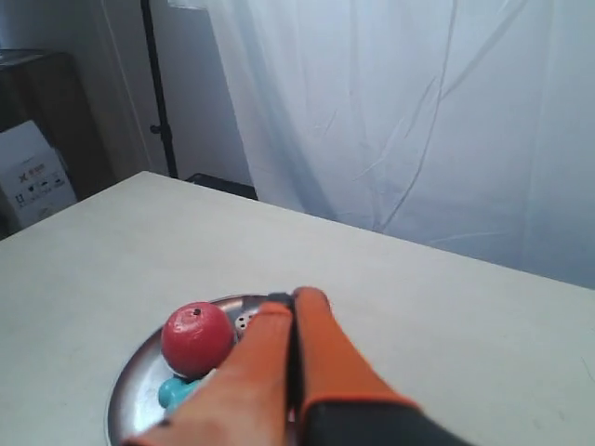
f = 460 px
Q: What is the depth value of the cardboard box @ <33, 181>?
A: The distance from the camera to the cardboard box @ <33, 181> is 153.9 cm.
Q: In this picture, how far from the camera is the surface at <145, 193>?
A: The estimated depth of the surface at <145, 193> from the camera is 97.9 cm.
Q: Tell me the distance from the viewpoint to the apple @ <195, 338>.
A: The apple @ <195, 338> appears at a camera distance of 48.9 cm.
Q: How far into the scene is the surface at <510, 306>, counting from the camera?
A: Measured from the camera, the surface at <510, 306> is 58.0 cm away.
